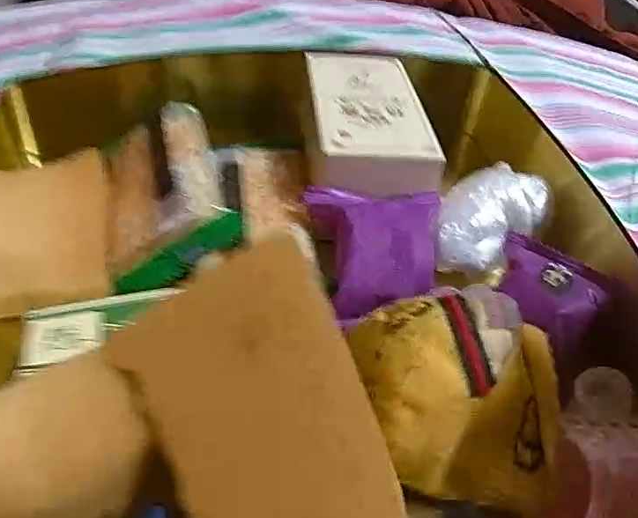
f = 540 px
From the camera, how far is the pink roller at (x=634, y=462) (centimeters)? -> About 13.7 cm.
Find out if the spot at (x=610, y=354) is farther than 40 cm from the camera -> Nope.
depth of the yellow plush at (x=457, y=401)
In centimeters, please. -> About 14.3 cm.
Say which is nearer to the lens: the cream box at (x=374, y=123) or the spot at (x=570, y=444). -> The spot at (x=570, y=444).
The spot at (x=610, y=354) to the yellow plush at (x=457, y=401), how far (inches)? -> About 3.9 in.
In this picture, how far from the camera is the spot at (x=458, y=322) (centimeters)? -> About 14.9 cm.
